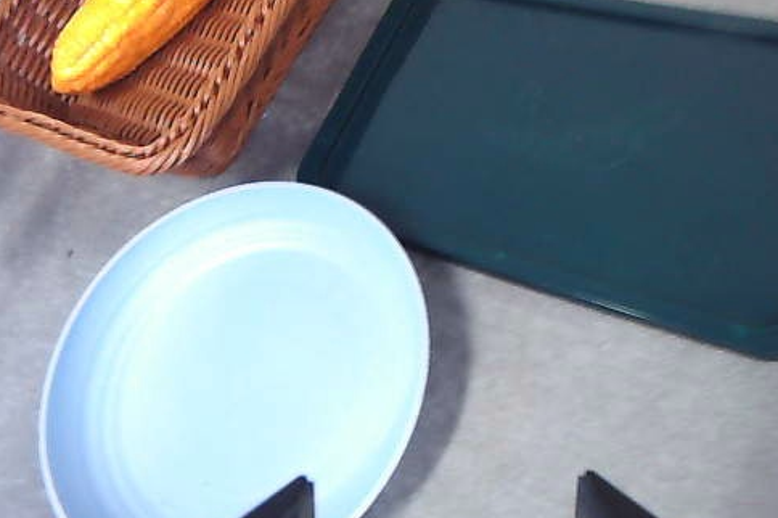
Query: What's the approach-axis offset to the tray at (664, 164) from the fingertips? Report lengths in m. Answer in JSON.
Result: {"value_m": 0.233}
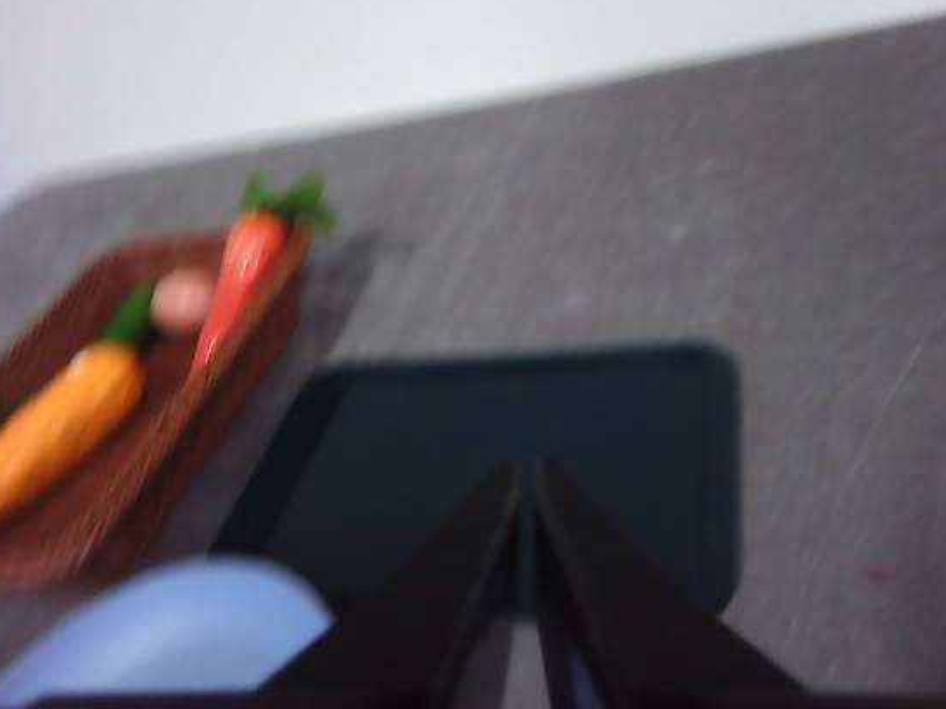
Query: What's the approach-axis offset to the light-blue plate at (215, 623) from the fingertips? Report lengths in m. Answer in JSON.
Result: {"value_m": 0.187}
